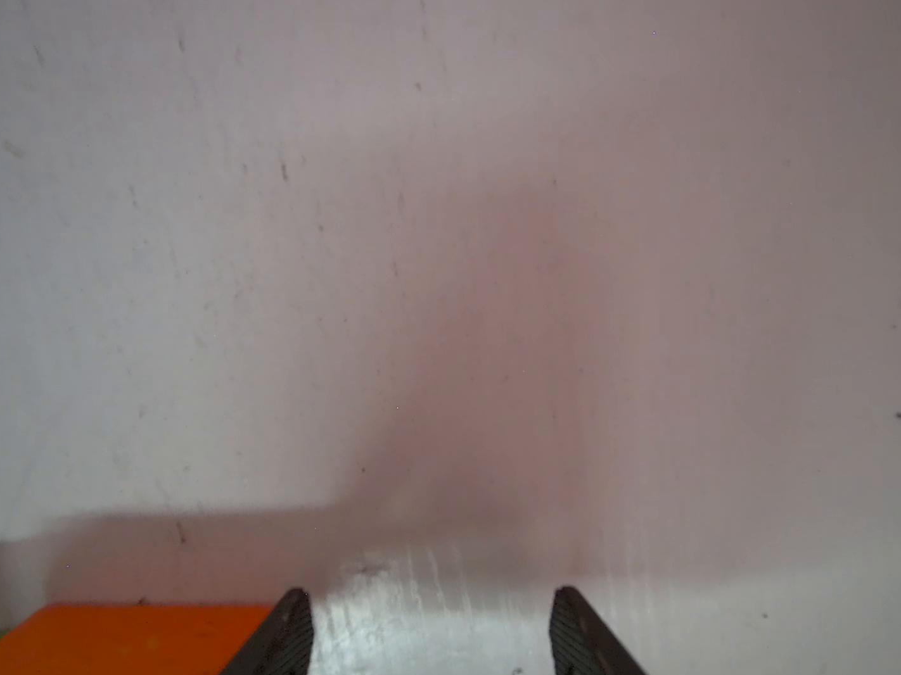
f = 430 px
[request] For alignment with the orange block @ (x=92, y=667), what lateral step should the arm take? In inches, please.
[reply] About 2.8 in left, I think.
